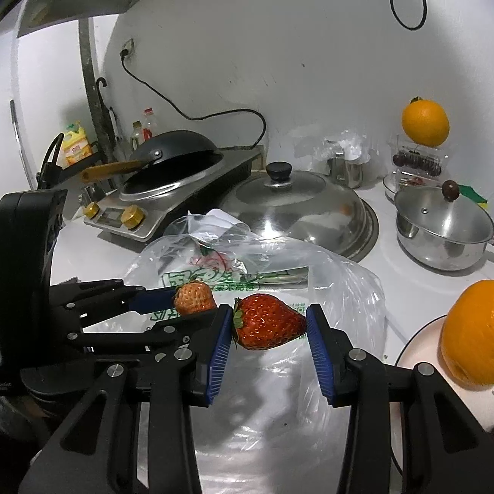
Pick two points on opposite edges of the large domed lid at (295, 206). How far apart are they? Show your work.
True size ≈ 26.2 cm
Endpoints: (231, 190), (379, 228)
Size in pixels = √((379 − 231)² + (228 − 190)²) = 153 px
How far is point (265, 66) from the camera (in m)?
0.487
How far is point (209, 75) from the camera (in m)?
0.561
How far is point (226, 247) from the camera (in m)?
0.278
